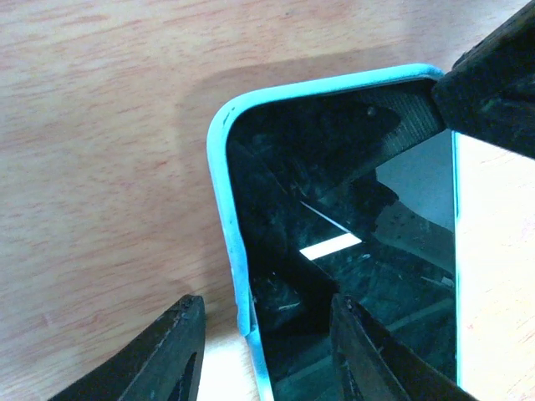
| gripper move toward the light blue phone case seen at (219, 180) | left: 0.01 meters, up: 0.04 meters, forward: 0.00 meters |
